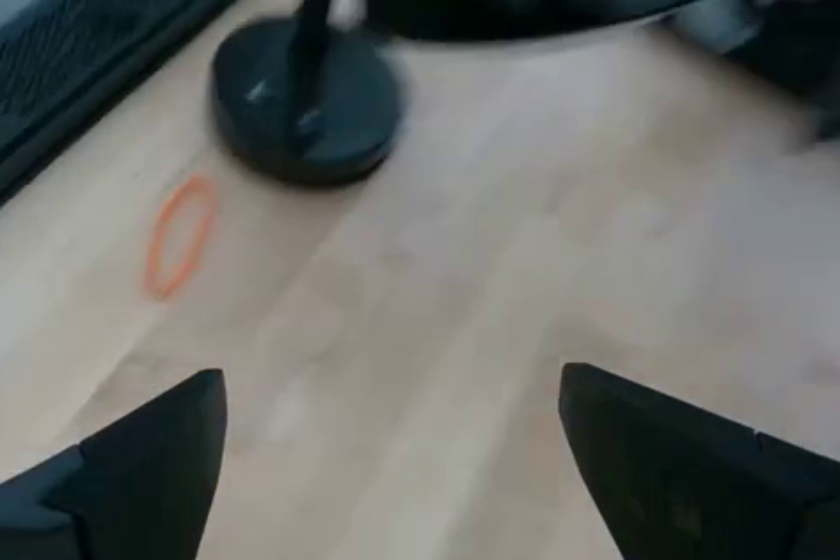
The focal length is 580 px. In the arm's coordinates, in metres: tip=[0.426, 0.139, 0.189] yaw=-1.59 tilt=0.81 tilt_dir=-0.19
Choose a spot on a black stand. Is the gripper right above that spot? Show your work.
Black stand: at (306, 88)
Spot straight below the gripper: (291, 489)
Offset right in the picture ≈ -0.002 m
Offset up in the picture ≈ 0.228 m
Picture right, in the arm's axes = (cos(yaw), sin(yaw)) = (cos(-1.59), sin(-1.59)) = (-0.019, -1.000)
Picture up, in the arm's axes = (-sin(yaw), cos(yaw)) = (1.000, -0.019)
Move = offset right × picture right + offset up × picture up = -0.002 × (-0.019, -1.000) + 0.228 × (1.000, -0.019) = (0.228, -0.002) m
Target = tip + move = (0.426, 0.139) + (0.228, -0.002) = (0.654, 0.137) m
Length of the move = √(0.228² + (-0.002)²) = 0.228 m
Lined up (within 0.02 m)? 0.228 ≥ 0.02, so no
